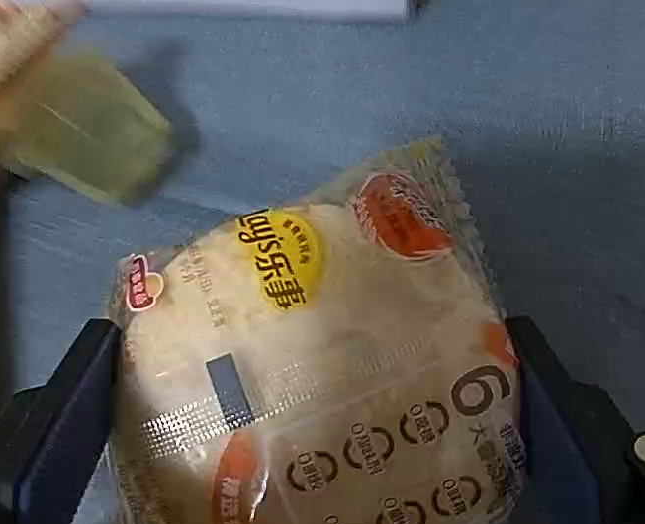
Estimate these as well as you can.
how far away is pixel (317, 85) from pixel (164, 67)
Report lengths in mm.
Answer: 53 millimeters
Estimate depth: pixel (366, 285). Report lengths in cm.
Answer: 10.5 centimeters
